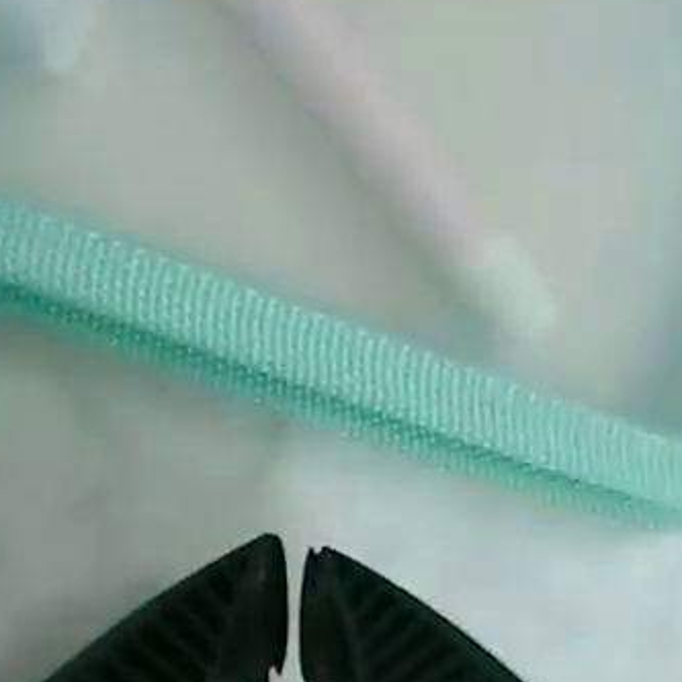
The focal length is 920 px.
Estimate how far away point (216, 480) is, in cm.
15.6
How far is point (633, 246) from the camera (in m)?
0.168
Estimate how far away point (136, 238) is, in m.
0.156
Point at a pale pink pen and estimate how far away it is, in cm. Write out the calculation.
Pixel: (306, 44)
Edge pixels: (359, 164), (414, 119)
Size in pixels = sqrt((414 - 359)**2 + (164 - 119)**2) = 71 px
Real size ~ 1.3 cm
Depth = focal length * real size / size in pixels = 920 * 1.3 / 71 = 16.8 cm
